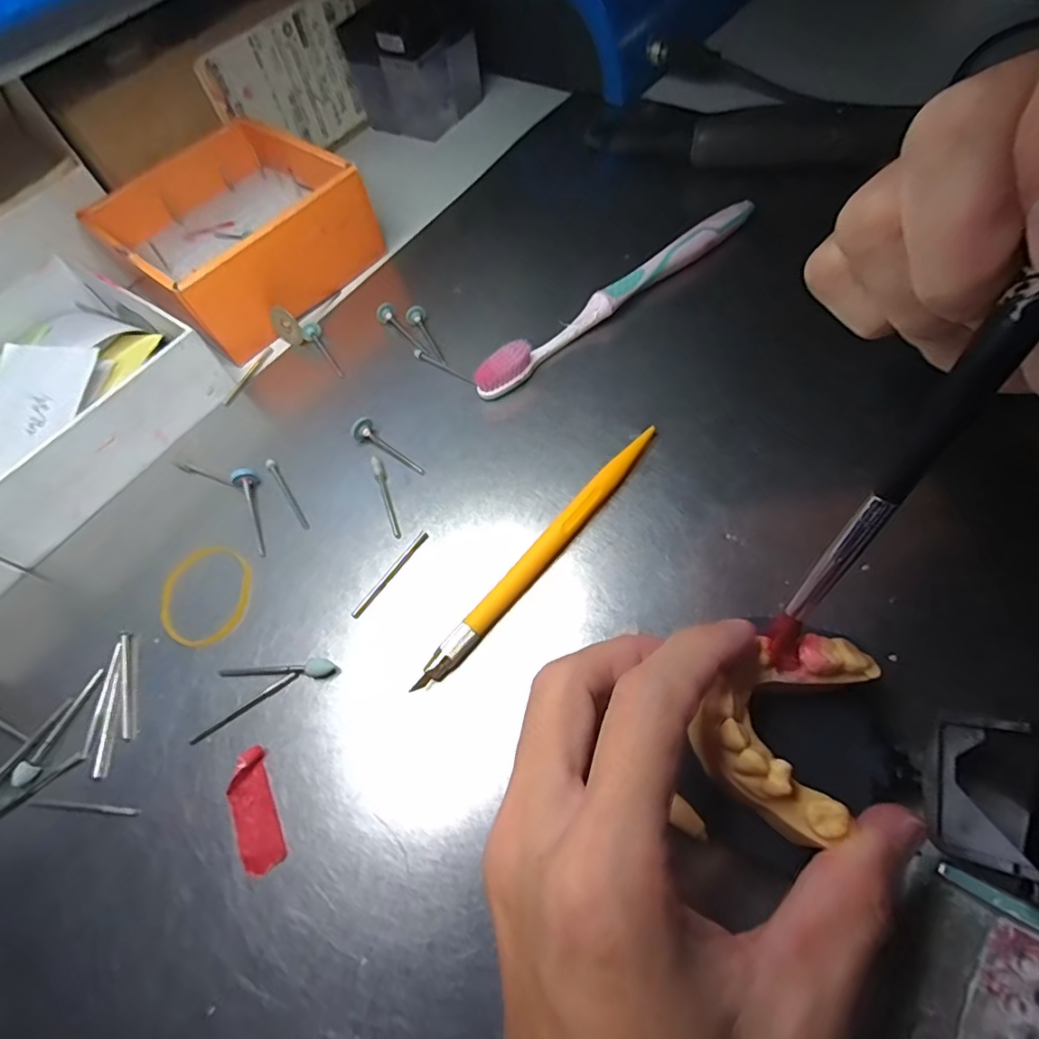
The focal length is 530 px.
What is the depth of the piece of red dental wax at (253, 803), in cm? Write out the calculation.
Edge pixels: (241, 756), (267, 873)
Real span across the view: about 4.0 cm
Apparent span = sqrt((267 - 241)^2 + (873 - 756)^2) = 120 px
Distance from the camera = focal length * real span / apparent span = 530 * 4.0 / 120 = 17.7 cm
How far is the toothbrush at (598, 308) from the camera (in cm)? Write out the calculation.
Edge pixels: (476, 393), (750, 200)
Real span across the view: about 16.9 cm
Apparent span = sqrt((750 - 476)^2 + (393 - 200)^2) = 335 px
Distance from the camera = focal length * real span / apparent span = 530 * 16.9 / 335 = 26.7 cm
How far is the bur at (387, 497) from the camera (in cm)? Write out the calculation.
Edge pixels: (374, 454), (400, 538)
Real span across the view: about 3.9 cm
Apparent span = sqrt((400 - 374)^2 + (538 - 454)^2) = 88 px
Distance from the camera = focal length * real span / apparent span = 530 * 3.9 / 88 = 23.5 cm
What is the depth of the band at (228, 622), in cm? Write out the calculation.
Edge pixels: (207, 547), (206, 647)
Real span across the view: about 4.2 cm
Apparent span = sqrt((207 - 206)^2 + (647 - 547)^2) = 100 px
Distance from the camera = focal length * real span / apparent span = 530 * 4.2 / 100 = 22.3 cm
